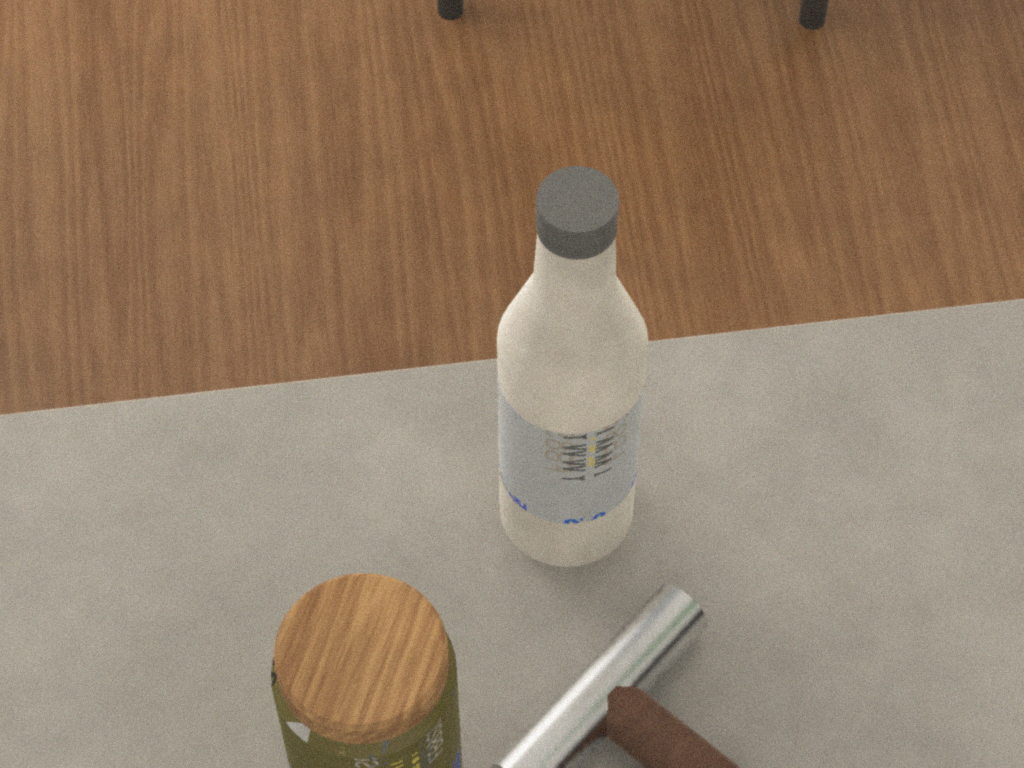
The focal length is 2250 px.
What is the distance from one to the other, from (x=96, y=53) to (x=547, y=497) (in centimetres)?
151.8

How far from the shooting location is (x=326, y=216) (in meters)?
2.227

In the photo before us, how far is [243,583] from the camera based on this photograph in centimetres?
99.0

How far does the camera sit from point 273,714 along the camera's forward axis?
37.67 inches

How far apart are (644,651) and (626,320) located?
15.6 centimetres

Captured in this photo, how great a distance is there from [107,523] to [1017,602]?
1.327 feet

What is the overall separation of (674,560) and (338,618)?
0.728 feet

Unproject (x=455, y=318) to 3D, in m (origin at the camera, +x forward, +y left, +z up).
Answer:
(2.162, 0.054, 0.063)

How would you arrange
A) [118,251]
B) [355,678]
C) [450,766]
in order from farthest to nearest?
[118,251] → [450,766] → [355,678]

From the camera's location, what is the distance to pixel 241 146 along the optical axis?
89.54 inches

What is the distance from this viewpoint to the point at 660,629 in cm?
94.8

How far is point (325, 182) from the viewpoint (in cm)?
225.0

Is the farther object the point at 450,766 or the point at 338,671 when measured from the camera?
the point at 450,766

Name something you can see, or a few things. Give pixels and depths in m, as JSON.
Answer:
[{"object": "bottle", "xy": [571, 381], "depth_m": 0.870}]

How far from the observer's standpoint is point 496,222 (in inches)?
87.51

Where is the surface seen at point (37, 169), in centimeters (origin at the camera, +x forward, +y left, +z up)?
(226.0, 47.7, 21.6)

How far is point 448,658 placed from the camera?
82.0 cm

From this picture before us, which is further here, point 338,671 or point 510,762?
point 510,762
